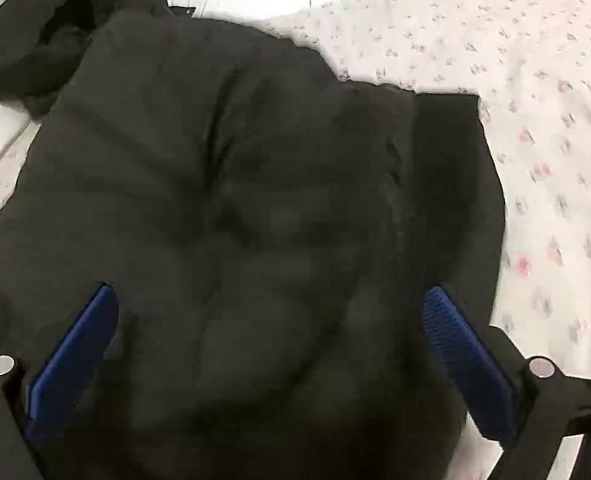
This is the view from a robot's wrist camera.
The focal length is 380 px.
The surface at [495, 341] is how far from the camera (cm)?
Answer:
8.3 centimeters
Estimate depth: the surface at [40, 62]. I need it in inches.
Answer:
17.0 inches
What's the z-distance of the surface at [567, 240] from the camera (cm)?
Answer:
18.3 centimeters
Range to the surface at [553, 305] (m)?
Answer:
0.167 meters
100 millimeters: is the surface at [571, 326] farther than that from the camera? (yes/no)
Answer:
yes
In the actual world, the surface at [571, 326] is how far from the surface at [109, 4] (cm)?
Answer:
79.5 centimeters
